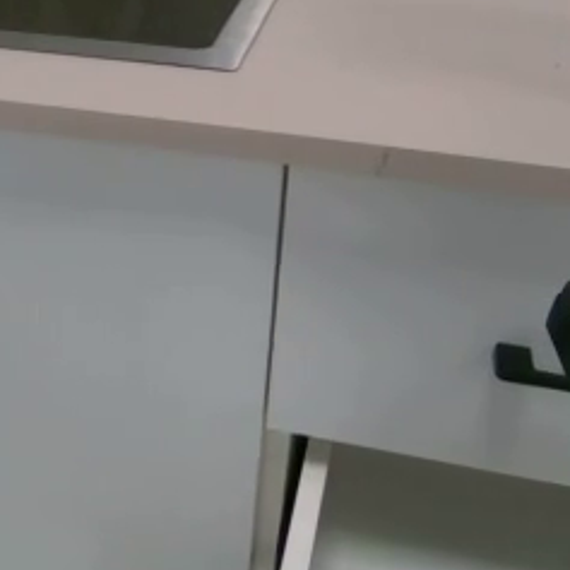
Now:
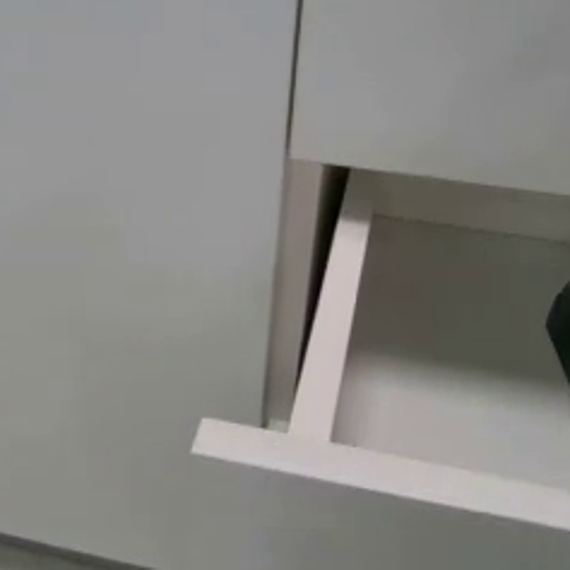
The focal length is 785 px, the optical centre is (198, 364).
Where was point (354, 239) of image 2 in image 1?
[317, 473]
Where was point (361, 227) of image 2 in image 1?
[321, 467]
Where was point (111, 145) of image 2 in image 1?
[133, 406]
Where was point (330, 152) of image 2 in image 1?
[299, 424]
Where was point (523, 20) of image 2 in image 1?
[431, 367]
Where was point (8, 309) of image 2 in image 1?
[48, 495]
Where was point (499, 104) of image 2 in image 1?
[418, 411]
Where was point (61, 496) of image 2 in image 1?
out of view
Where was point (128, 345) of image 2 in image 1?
[144, 526]
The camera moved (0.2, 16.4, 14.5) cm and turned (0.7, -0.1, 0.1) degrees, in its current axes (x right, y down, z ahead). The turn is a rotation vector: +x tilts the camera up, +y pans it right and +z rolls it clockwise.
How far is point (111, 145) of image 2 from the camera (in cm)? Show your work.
Match in image 1: (133, 406)
Lens distortion: small
Corrected for the turn = (133, 406) rotated by (-0.7, 0.1, -0.1) degrees = (134, 416)
Disparity in y = 416 - 145 = 271 px
Pixels from centre = 416 - 364 = 52 px
Depth = (focal length * move down - pixels from centre * move ahead) / disparity = (785 * 16.4 - 52 * 14.5) / 271 = (12874 - 754) / 271 = 12120 / 271 = 44.7 cm
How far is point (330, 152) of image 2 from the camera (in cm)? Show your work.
Match in image 1: (299, 424)
Lens distortion: small
Corrected for the turn = (299, 424) rotated by (-0.7, 0.1, -0.1) degrees = (301, 433)
Disparity in y = 433 - 152 = 281 px
Pixels from centre = 433 - 364 = 69 px
Depth = (focal length * move down - pixels from centre * move ahead) / disparity = (785 * 16.4 - 69 * 14.5) / 281 = (12874 - 1000.5) / 281 = 11873.5 / 281 = 42.3 cm
